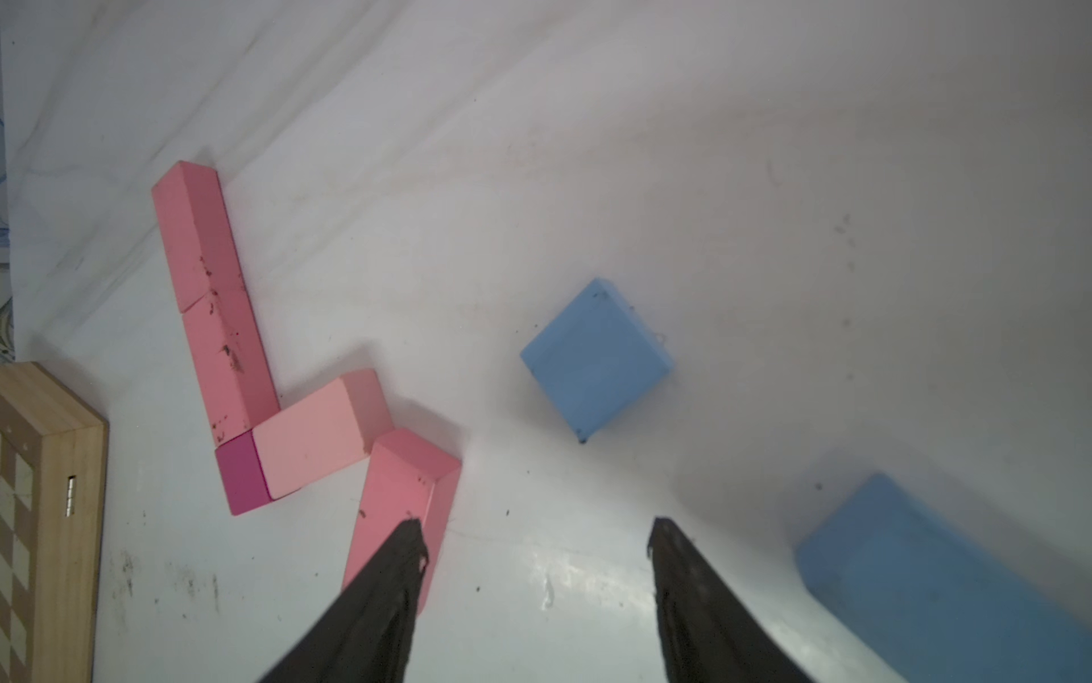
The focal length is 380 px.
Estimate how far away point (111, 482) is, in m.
0.241
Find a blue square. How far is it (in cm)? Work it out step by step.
Position in the image: (598, 358)
Endpoints: (546, 395), (640, 320)
Size in the image = √((640 − 546)² + (395 − 320)²) = 120 px
True size ≈ 3.2 cm
Distance from the camera = focal length × true size ÷ size in the image = 380 × 3.2 ÷ 120 = 10.1 cm
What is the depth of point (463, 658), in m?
0.139
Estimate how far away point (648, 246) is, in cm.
10.7
